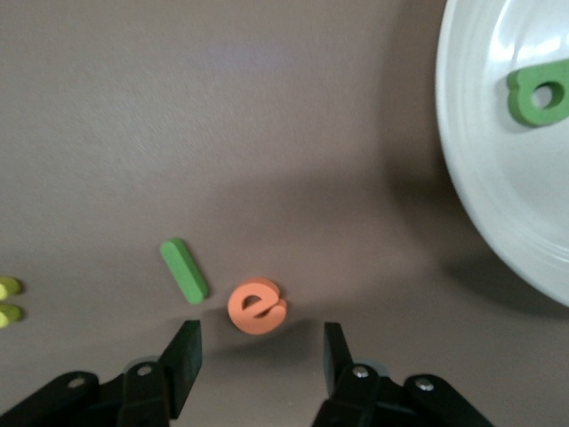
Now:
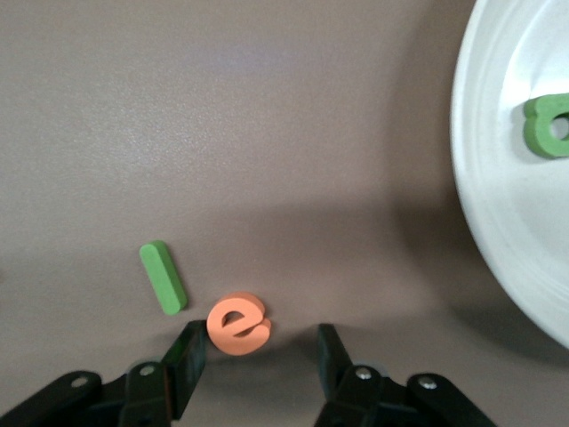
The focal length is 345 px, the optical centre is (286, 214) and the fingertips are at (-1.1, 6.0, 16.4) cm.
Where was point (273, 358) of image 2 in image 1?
[290, 335]
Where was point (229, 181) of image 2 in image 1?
[235, 177]
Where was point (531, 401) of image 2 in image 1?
[530, 351]
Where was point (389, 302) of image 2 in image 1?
[391, 271]
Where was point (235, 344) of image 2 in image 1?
[255, 325]
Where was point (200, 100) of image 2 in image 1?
[199, 102]
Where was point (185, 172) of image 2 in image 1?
[193, 172]
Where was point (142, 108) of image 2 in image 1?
[146, 115]
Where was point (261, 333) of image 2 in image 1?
[278, 313]
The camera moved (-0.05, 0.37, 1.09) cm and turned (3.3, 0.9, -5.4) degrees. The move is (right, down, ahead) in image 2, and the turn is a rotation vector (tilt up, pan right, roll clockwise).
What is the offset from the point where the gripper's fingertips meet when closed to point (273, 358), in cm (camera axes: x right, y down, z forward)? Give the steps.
Match in image 1: (290, 335)
Lens distortion: small
Without the rotation = (290, 335) rotated by (-3.3, -0.9, 5.4) degrees = (272, 357)
Parallax in x = 272 - 273 = -1 px, too small to triangulate
Depth ≈ 15.4 cm
Right of the camera = (x - centre x) · depth / focal length = (273 - 286) · 15.4 / 345 = -0.6 cm
Down from the camera = (y - centre y) · depth / focal length = (358 - 214) · 15.4 / 345 = 6.4 cm
From the fingertips = (right, down, depth) - fingertips = (-0.6, 6.4, 15.4) - (-1.1, 6.0, 16.4) = (0.5, 0.4, -1.0) cm
Would the fingertips close on that exact spot? yes
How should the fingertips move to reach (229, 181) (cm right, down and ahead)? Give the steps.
Match in image 1: (235, 177)
Lens distortion: small
Without the rotation = (235, 177) rotated by (-3.3, -0.9, 5.4) degrees = (232, 192)
Parallax in y = 192 - 181 = 11 px
Pixels from centre = 192 - 214 = -22 px
Depth = (focal length · move down - pixels from centre · move ahead) / parallax = (345 · 0.37 - (-22) · 1.09) / 11 = (127.65 - (-23.98)) / 11 = 151.63 / 11 = 13.8 cm
Right of the camera = (x - centre x) · depth / focal length = (229 - 286) · 13.8 / 345 = -2.3 cm
Down from the camera = (y - centre y) · depth / focal length = (181 - 214) · 13.8 / 345 = -1.3 cm
From the fingertips = (right, down, depth) - fingertips = (-2.3, -1.3, 13.8) - (-1.1, 6.0, 16.4) = (-1.2, -7.3, -2.6) cm
Would the fingertips close on that exact spot? no
